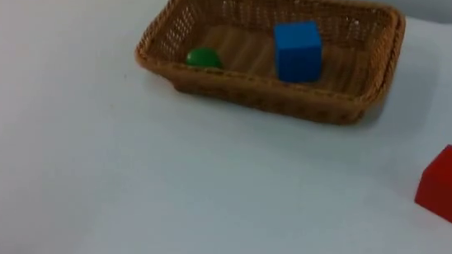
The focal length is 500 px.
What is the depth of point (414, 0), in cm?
72.9
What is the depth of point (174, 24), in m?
0.642
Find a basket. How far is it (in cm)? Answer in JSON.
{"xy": [226, 17], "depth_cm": 68.5}
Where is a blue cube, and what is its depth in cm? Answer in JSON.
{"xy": [298, 39], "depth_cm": 57.0}
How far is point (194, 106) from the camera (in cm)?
60.1
